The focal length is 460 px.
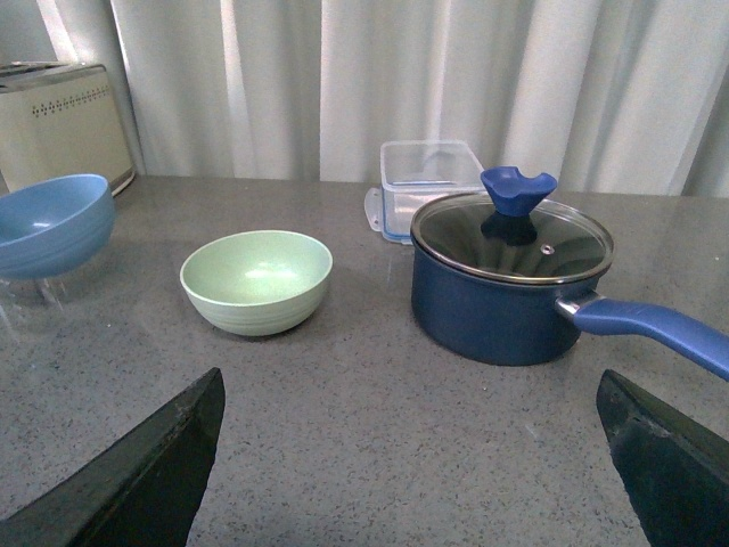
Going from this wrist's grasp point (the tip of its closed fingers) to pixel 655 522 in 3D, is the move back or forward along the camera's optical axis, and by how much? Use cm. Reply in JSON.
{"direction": "back", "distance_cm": 1.7}

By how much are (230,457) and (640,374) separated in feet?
1.08

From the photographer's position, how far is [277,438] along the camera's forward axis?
0.32 meters

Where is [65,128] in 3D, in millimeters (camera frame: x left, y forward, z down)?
(400, 600, -202)

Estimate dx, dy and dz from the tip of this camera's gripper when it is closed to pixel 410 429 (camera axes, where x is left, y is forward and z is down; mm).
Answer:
(-25, 224, 85)

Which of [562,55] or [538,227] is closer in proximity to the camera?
[538,227]

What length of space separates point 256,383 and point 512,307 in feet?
0.69

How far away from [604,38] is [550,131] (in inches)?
5.56

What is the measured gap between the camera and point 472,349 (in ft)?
1.25

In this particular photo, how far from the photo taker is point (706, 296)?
18.93 inches

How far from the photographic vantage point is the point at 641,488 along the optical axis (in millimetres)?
86

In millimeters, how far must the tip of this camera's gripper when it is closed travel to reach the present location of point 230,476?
237

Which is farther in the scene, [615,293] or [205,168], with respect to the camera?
[205,168]

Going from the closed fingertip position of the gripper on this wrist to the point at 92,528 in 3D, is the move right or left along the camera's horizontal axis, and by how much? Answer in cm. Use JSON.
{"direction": "left", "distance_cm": 4.4}

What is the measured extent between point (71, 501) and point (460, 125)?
73.5cm

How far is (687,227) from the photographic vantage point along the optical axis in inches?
24.85

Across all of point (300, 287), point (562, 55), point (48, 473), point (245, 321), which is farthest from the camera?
point (562, 55)

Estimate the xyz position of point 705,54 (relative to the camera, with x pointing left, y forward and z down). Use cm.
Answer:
(-47.6, 62.9, -31.5)

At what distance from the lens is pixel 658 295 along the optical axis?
483mm

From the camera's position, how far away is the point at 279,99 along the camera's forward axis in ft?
2.36

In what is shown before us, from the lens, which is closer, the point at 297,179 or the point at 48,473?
the point at 48,473

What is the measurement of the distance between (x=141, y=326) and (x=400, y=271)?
272mm

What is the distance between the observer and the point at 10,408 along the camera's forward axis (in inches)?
13.40

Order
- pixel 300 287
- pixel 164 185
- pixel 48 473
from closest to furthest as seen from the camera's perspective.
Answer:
pixel 48 473 → pixel 300 287 → pixel 164 185

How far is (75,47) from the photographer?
0.69m

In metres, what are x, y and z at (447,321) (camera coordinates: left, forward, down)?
(-0.069, 0.383, 0.036)

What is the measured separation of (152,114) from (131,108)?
3.7cm
